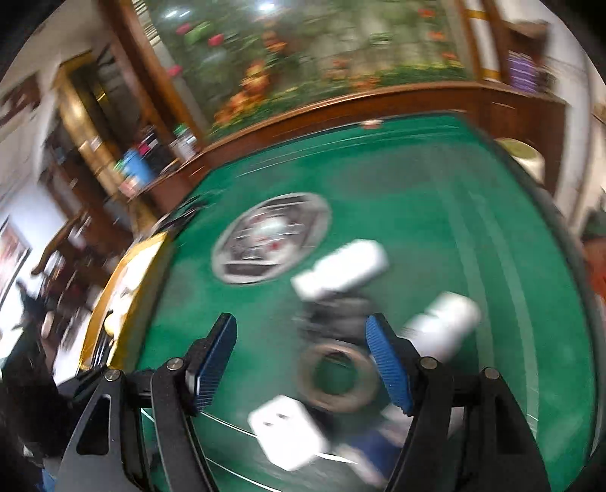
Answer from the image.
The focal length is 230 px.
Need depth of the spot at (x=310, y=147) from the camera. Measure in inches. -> 21.6 inches
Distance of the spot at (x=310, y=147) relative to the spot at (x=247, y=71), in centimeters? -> 96.5 centimeters
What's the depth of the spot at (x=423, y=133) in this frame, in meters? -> 0.406 meters
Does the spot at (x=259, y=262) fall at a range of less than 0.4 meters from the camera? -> Yes
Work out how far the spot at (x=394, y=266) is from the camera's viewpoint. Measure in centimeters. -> 22.6 centimeters
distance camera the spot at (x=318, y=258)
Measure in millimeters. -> 275 millimeters
